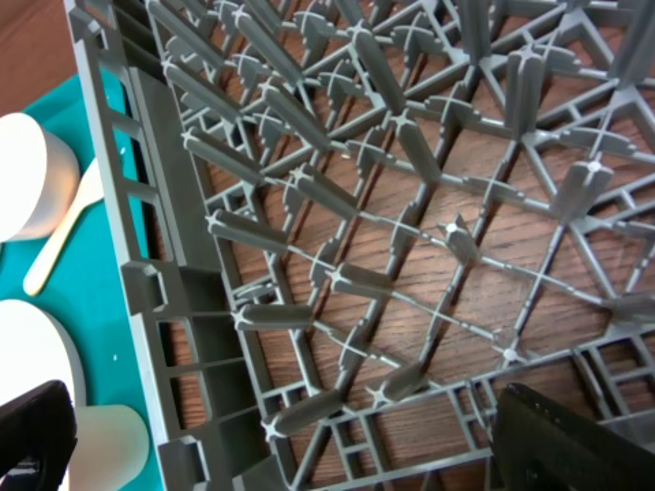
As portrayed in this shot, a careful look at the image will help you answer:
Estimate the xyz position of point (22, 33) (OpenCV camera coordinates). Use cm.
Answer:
(-34.9, -24.4, 46.9)

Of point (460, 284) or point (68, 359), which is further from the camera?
point (68, 359)

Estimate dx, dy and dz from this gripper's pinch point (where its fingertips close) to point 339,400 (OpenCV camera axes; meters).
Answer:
(0.016, 0.055, 0.163)

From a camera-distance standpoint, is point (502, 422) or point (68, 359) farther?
point (68, 359)

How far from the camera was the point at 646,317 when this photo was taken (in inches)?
7.02

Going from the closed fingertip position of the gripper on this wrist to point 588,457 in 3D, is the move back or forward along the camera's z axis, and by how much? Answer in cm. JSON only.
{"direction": "back", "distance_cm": 2.3}

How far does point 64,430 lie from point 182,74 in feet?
0.732

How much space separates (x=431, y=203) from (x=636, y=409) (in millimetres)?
142

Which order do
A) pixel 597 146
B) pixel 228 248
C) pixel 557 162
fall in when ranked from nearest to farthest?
pixel 597 146 < pixel 557 162 < pixel 228 248

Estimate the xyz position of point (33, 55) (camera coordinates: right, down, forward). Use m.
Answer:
(-0.326, -0.212, 0.455)

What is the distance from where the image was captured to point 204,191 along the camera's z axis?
1.060 ft

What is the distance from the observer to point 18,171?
1.183 ft

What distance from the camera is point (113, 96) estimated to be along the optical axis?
394mm

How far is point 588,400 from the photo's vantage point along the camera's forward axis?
23.4 cm

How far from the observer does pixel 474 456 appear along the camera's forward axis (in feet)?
0.771

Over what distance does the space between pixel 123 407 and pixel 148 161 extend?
0.191 metres

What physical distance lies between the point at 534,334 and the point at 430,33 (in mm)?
179

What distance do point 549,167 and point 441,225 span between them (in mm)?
111

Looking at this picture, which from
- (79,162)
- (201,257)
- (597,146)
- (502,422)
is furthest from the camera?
(79,162)

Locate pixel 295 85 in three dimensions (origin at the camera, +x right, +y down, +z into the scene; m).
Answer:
(-0.023, -0.111, 0.305)

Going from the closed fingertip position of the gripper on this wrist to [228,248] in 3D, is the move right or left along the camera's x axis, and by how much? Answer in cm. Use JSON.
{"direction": "left", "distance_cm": 6.3}

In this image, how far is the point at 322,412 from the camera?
23.5 centimetres

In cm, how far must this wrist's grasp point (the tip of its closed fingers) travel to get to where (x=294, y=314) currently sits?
15.9

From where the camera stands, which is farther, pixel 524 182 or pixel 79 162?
pixel 79 162

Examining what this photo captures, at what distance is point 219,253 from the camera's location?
0.308 meters

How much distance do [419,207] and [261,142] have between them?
12.9cm

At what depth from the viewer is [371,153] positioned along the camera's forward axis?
0.269 m
